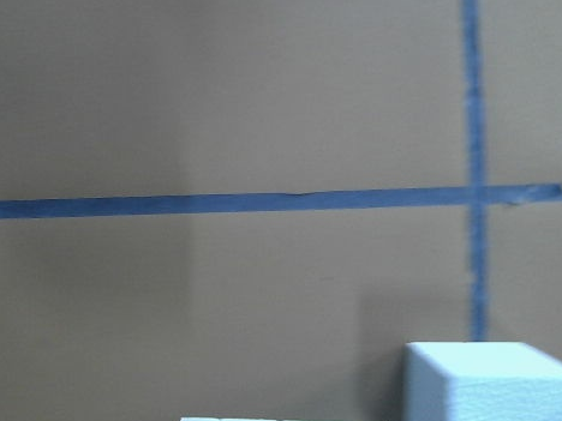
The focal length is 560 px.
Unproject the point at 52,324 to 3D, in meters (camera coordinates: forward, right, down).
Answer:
(0.290, -0.121, 0.060)

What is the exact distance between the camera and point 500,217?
1.030 feet

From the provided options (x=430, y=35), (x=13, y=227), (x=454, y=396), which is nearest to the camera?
(x=454, y=396)

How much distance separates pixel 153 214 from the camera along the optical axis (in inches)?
11.64

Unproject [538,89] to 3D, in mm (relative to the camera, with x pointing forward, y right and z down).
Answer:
(316, 142, -67)

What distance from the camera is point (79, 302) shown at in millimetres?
292

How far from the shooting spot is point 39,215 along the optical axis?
289 millimetres

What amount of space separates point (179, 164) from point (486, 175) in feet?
0.552

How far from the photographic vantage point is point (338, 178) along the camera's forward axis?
1.003 ft

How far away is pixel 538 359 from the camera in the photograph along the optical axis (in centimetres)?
28.9

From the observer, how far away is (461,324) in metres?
0.312

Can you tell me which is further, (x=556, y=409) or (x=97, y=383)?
(x=97, y=383)

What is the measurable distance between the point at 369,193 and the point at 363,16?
0.321 feet

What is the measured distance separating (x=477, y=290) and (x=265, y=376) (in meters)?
0.124

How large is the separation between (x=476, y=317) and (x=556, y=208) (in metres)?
0.075

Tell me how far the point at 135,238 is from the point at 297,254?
87 mm

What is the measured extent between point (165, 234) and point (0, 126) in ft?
0.343

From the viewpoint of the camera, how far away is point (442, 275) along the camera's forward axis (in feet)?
1.021

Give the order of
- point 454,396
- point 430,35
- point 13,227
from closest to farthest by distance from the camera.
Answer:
1. point 454,396
2. point 13,227
3. point 430,35

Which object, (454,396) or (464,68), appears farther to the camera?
(464,68)

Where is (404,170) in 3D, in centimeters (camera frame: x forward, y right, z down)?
(30.9, 6.7, -2.2)

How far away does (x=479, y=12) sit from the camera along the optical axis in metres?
0.313
